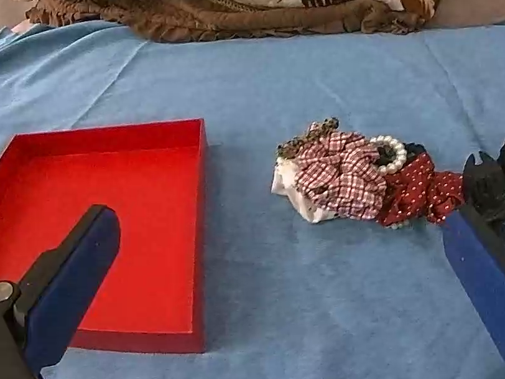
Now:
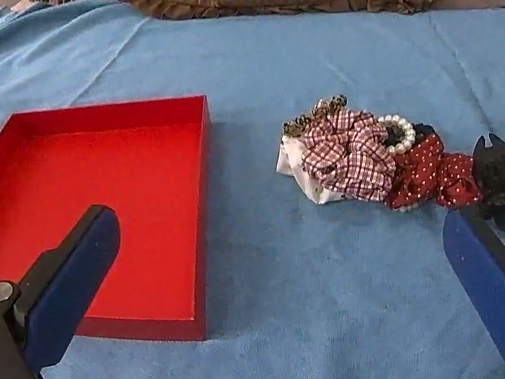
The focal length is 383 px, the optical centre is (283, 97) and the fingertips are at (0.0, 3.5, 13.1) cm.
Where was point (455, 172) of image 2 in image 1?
[445, 190]
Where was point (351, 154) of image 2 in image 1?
[342, 174]
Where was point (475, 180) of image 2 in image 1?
[465, 197]
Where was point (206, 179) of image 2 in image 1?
[204, 199]
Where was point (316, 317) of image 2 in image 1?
[310, 329]
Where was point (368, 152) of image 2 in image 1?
[359, 173]
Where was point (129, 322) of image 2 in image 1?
[128, 335]
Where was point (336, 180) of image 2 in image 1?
[329, 200]
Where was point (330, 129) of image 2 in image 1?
[322, 151]
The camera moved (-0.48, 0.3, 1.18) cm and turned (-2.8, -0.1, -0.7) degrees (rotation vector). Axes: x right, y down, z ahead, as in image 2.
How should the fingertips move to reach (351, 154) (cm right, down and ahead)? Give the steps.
In image 1: (342, 174)
Lens distortion: too large to triangulate
Depth ≈ 27.5 cm
Right of the camera = (x − centre x) × depth ÷ focal length = (351 − 283) × 27.5 ÷ 383 = 4.9 cm
Down from the camera = (y − centre y) × depth ÷ focal length = (154 − 97) × 27.5 ÷ 383 = 4.1 cm
Offset = (right, down, depth) − fingertips = (4.9, 4.1, 27.5) − (0.0, 3.5, 13.1) = (4.9, 0.6, 14.4) cm
If I closed now, would that point be between the fingertips? no
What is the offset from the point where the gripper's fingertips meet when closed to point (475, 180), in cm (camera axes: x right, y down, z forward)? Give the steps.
In image 1: (465, 197)
Lens distortion: too large to triangulate
Depth ≈ 26.5 cm
Right of the camera ≈ 14.9 cm
Down from the camera ≈ 6.5 cm
Offset = (right, down, depth) − fingertips = (14.9, 6.5, 26.5) − (0.0, 3.5, 13.1) = (14.9, 3.0, 13.4) cm
If I closed now, would that point be between the fingertips? no
